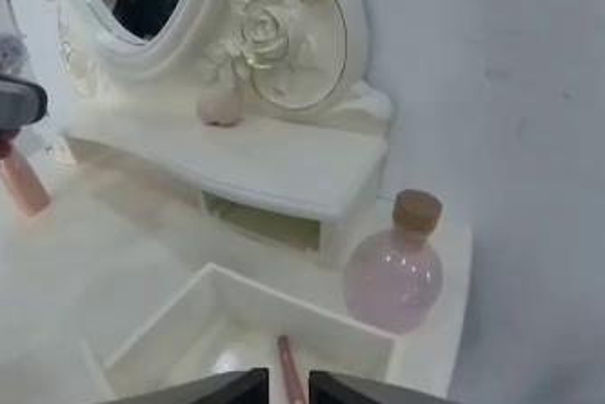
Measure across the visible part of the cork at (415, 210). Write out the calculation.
True size ~ 3.0 cm
Edges: (394, 200), (436, 221)
Size in the image = sqrt((436 - 394)**2 + (221 - 200)**2) = 47 px
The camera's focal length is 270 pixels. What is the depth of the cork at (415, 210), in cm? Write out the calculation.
Depth = focal length * true size / size in the image = 270 * 3.0 / 47 = 17.2 cm
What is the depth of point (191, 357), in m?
0.206
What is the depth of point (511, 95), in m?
0.187
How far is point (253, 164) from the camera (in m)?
0.237
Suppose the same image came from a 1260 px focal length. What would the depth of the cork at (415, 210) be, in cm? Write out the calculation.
Depth = focal length * true size / size in the image = 1260 * 3.0 / 47 = 80.4 cm
